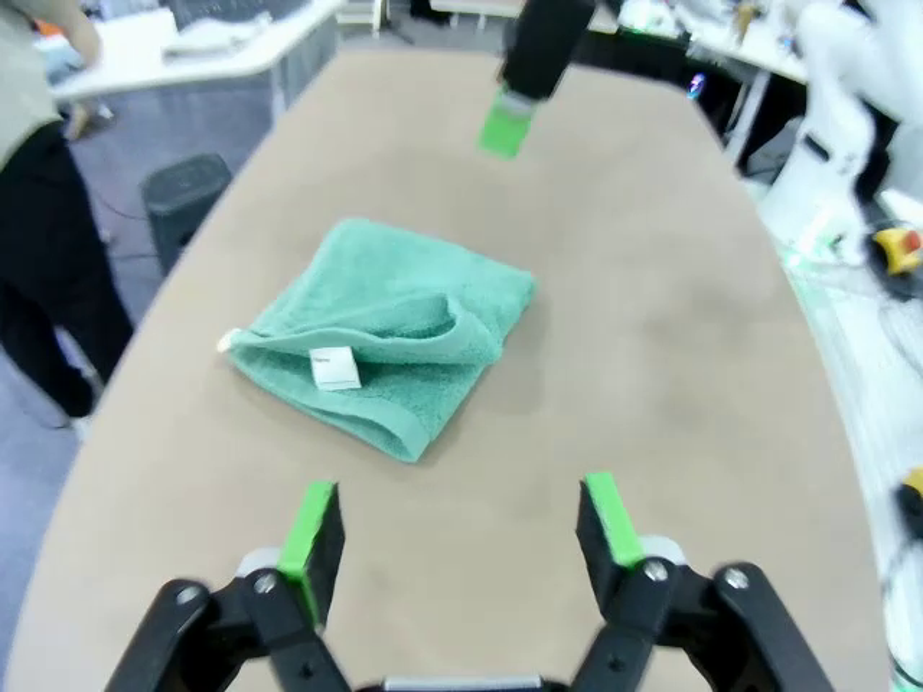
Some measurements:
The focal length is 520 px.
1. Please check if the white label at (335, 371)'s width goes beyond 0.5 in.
yes
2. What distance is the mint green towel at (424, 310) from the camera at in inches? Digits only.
15.0
